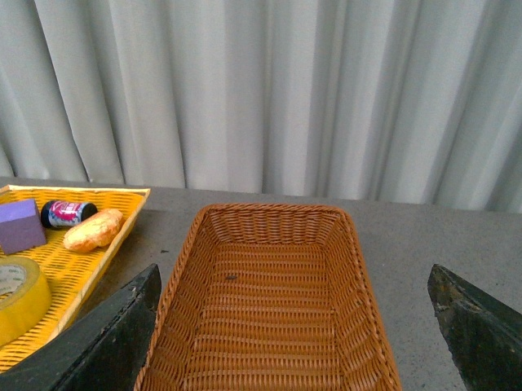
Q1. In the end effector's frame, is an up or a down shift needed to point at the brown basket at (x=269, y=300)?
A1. The gripper should go down.

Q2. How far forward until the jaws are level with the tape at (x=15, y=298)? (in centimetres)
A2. Estimated 19.5 centimetres.

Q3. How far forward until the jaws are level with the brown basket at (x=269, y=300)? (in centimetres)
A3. Estimated 22.8 centimetres.

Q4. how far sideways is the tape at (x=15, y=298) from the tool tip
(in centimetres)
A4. 30.1 centimetres left, approximately.

